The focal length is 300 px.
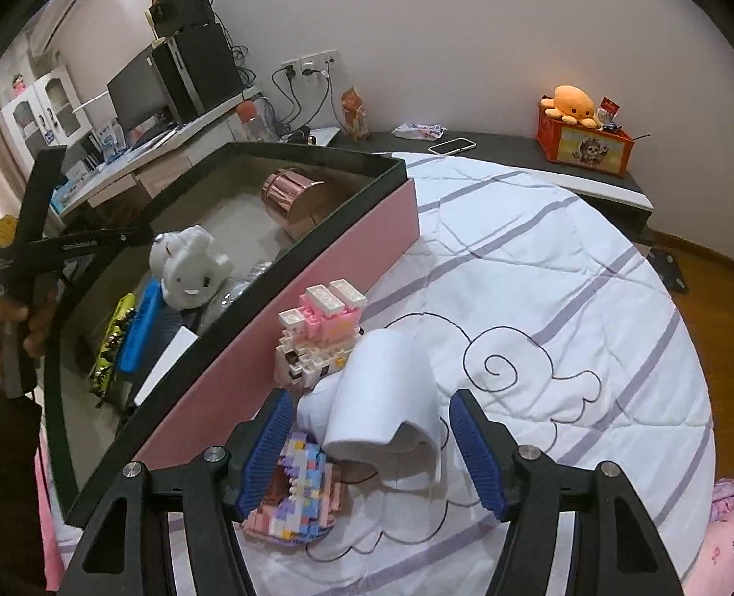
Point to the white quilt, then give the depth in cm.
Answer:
(547,286), 15.6 cm

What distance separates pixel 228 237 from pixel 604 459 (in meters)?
0.309

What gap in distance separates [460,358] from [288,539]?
4.51 inches

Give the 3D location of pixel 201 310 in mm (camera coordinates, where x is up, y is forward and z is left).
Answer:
(-7, 189, 115)

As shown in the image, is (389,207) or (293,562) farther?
(389,207)

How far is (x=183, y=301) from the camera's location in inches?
6.87

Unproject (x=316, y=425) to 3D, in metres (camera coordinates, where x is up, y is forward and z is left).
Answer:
(-0.049, 0.109, 0.020)

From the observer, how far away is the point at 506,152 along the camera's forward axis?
34.25 inches

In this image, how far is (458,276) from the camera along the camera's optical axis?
0.574 ft

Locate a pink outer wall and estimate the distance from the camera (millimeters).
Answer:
(287, 296), 133 millimeters

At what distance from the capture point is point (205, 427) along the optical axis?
0.387 feet

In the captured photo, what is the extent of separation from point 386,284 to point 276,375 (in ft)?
0.276

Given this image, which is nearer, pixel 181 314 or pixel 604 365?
pixel 604 365

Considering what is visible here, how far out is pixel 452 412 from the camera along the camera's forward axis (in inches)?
4.18

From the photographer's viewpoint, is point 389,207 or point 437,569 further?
point 389,207

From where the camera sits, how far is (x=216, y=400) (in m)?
0.119

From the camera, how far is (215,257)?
0.615ft

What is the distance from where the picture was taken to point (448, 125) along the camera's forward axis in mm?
1022

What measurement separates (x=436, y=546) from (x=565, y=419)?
0.264ft
